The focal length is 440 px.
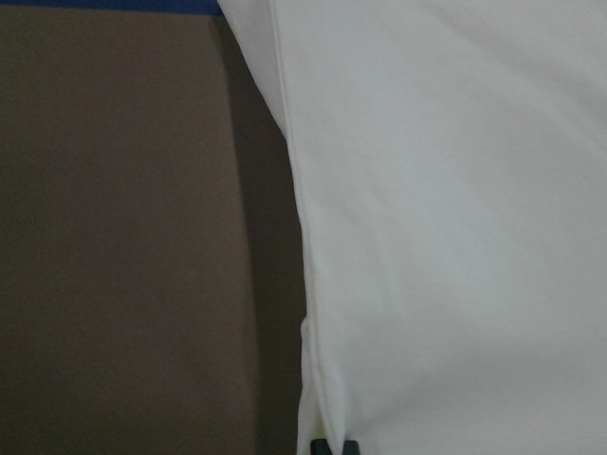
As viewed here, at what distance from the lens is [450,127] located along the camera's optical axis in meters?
0.242

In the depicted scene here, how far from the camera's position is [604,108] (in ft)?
0.870

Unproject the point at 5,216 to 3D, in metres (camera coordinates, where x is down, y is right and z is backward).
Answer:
(-0.006, -0.132, -0.195)

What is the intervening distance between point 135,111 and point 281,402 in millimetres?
159

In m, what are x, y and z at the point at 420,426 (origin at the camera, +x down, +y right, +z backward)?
(0.081, 0.048, -0.182)

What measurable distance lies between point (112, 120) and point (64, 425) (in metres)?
0.141

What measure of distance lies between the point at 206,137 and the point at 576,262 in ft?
0.649

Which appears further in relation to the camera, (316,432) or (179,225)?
(179,225)

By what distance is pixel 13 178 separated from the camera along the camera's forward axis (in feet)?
0.665

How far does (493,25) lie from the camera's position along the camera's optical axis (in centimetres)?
27.6

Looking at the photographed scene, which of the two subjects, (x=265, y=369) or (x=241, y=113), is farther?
(x=241, y=113)

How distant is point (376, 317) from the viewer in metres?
0.190

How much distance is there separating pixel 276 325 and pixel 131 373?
0.062 meters

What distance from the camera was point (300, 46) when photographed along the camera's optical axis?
0.780ft

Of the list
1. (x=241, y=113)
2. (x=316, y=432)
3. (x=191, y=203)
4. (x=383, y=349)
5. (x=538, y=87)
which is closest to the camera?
(x=316, y=432)

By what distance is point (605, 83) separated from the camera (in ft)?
0.895

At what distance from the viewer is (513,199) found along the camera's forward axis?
23.1cm

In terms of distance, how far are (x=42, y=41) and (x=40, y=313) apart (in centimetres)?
14.8

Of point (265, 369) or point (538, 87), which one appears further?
point (538, 87)

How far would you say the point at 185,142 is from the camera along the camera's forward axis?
0.731 ft

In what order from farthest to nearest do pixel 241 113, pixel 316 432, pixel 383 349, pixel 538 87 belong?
pixel 538 87, pixel 241 113, pixel 383 349, pixel 316 432

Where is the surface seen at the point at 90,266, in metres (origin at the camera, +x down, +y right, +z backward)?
(0.016, -0.093, -0.192)

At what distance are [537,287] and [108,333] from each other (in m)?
0.197
